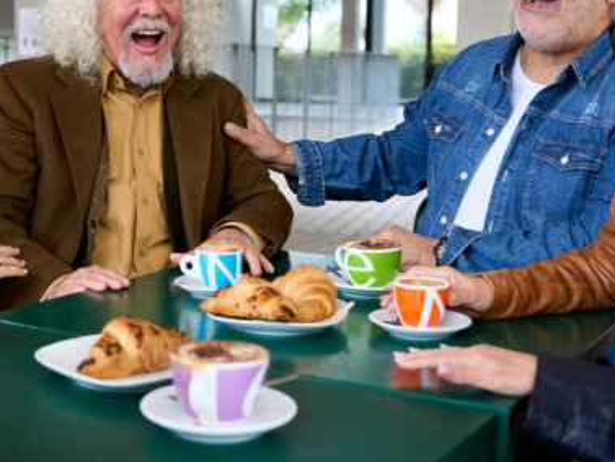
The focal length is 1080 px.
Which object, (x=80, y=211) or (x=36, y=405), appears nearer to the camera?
(x=36, y=405)

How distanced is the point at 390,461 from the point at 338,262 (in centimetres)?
92

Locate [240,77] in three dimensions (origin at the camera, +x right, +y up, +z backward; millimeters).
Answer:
(-917, 2102, -14719)

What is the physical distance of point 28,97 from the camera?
2.53 meters

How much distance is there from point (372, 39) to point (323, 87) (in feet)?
17.4

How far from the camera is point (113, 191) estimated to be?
2630mm

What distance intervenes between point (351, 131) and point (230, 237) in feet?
39.4

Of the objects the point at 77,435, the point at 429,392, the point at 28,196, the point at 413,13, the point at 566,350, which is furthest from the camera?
the point at 413,13

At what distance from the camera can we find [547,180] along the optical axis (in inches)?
99.1

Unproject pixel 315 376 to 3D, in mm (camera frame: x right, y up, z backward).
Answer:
(10, -193, -1456)

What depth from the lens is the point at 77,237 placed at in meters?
2.52

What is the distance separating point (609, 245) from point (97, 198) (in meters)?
1.18

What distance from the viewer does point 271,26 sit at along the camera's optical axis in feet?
67.0

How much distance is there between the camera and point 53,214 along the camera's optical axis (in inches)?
99.3

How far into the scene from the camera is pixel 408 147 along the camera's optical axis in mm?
3011

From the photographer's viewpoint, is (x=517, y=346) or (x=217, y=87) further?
(x=217, y=87)

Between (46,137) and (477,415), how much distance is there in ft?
4.94

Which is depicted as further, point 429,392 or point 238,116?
point 238,116

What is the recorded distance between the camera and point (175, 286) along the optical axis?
2.04 metres

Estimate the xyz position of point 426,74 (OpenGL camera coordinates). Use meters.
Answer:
(2.13, 2.81, -19.46)

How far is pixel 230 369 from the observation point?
1.12 meters

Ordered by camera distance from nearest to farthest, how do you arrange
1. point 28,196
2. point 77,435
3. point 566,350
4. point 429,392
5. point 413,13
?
1. point 77,435
2. point 429,392
3. point 566,350
4. point 28,196
5. point 413,13

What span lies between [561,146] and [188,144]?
889 millimetres
